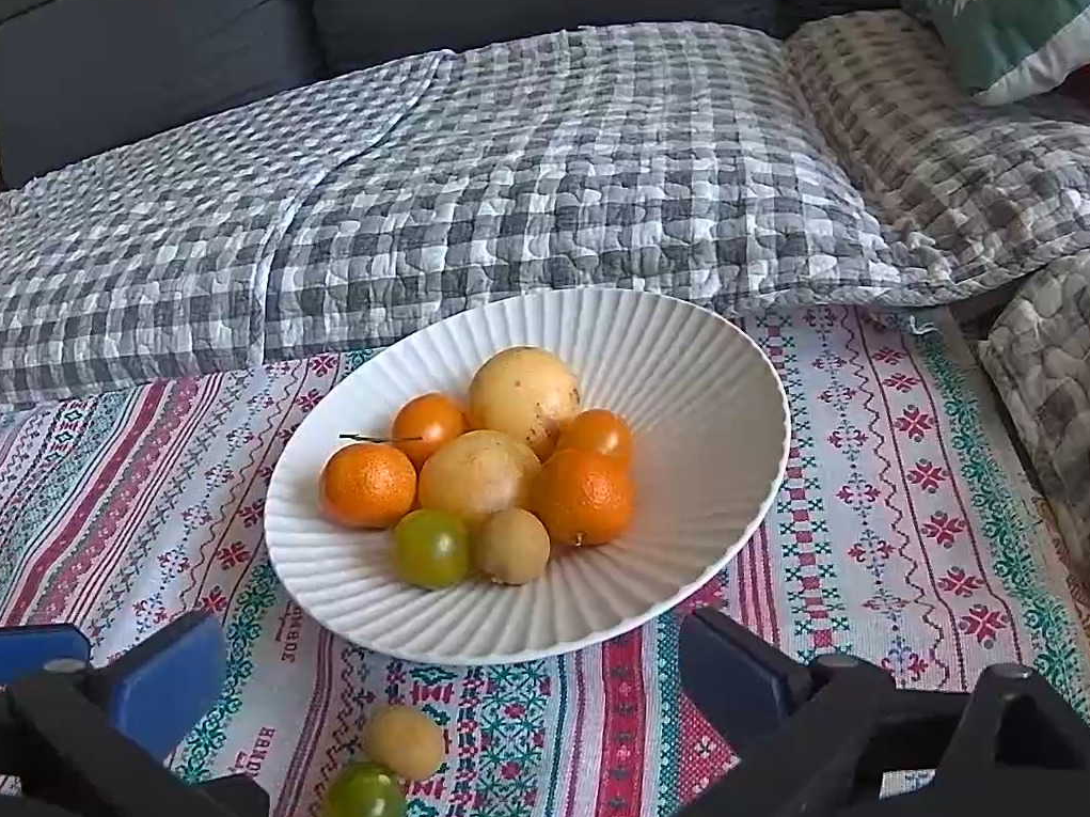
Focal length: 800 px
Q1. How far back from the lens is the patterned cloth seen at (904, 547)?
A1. Depth: 10.2 inches.

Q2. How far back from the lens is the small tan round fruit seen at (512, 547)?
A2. Depth: 10.8 inches.

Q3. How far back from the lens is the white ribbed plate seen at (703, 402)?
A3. Depth: 12.3 inches.

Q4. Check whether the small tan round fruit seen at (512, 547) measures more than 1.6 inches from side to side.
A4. no

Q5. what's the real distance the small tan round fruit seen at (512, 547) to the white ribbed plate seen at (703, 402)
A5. Around 4.1 inches, point to point.

